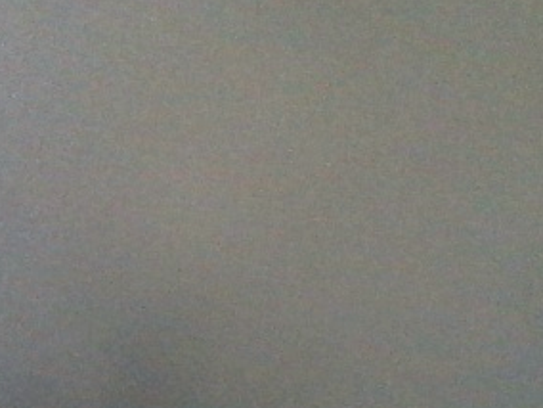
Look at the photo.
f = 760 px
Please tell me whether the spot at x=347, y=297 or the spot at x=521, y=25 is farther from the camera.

The spot at x=521, y=25.

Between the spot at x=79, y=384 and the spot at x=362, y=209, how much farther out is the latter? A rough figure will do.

Around 22mm.

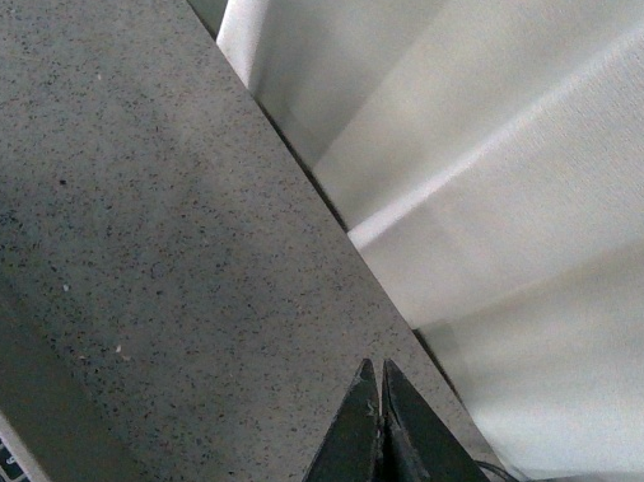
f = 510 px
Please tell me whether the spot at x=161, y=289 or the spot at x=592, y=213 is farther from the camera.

The spot at x=161, y=289.

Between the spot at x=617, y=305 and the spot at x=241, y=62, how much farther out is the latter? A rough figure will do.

Around 135mm.

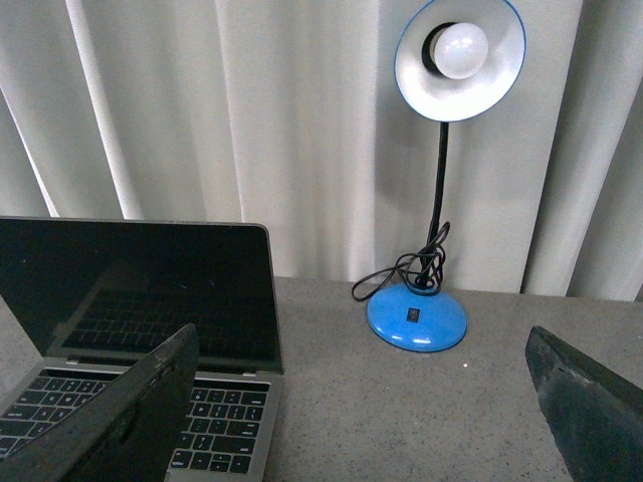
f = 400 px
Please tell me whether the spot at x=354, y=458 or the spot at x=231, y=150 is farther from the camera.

The spot at x=231, y=150.

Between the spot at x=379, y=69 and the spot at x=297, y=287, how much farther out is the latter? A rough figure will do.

Around 165mm.

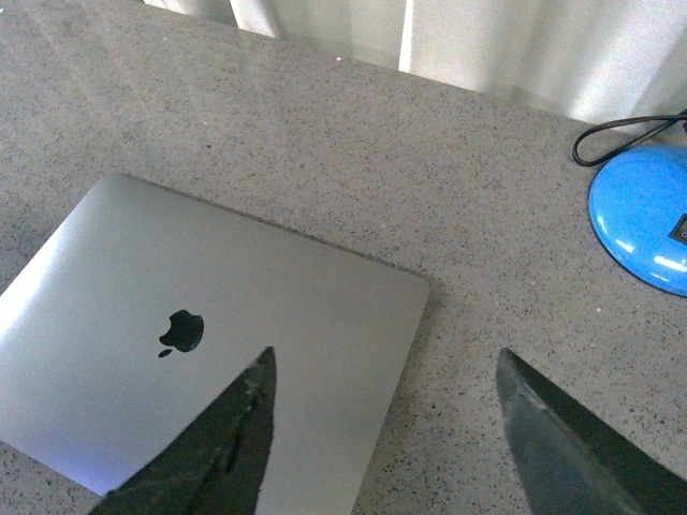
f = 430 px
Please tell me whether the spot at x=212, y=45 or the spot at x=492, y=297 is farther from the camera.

The spot at x=212, y=45.

